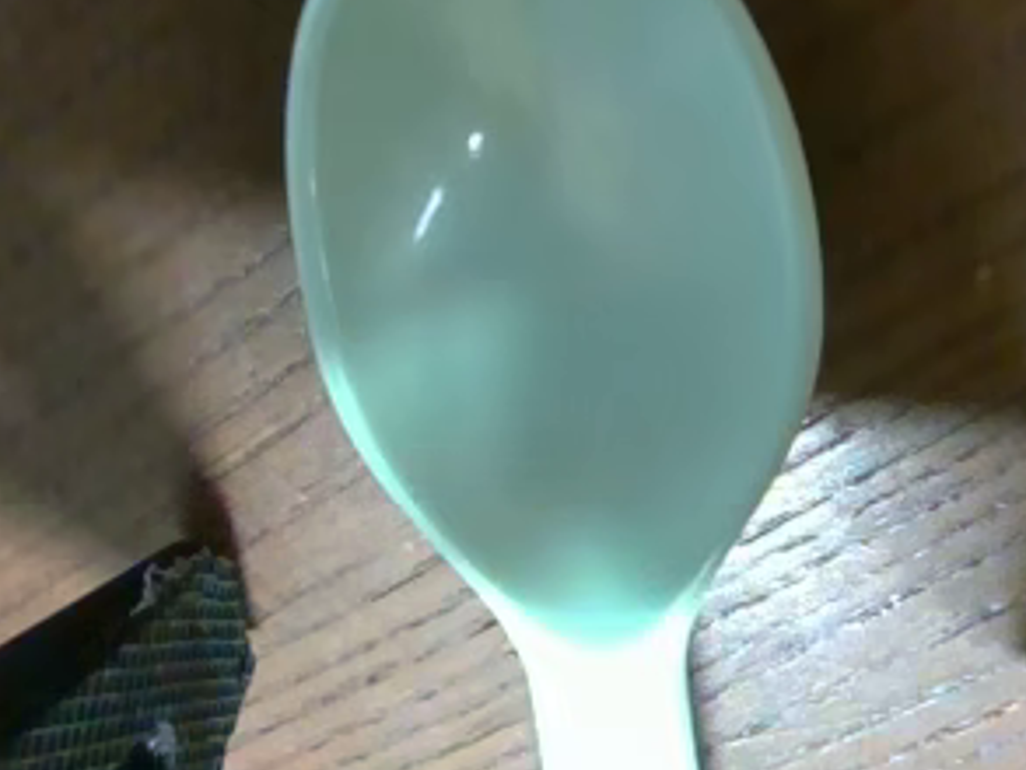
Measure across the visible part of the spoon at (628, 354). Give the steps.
True size: about 3.3 cm
Endpoints: (332, 397), (821, 327)
Size in the image = sqrt((821 - 332)^2 + (397 - 327)^2) = 494 px
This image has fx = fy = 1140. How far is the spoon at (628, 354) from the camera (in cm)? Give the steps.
Distance = focal length * true size / size in the image = 1140 * 3.3 / 494 = 7.6 cm
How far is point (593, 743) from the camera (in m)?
0.10
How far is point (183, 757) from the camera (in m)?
0.09
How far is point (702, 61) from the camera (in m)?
0.07
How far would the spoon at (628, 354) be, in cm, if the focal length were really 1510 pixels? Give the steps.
Distance = focal length * true size / size in the image = 1510 * 3.3 / 494 = 10.1 cm
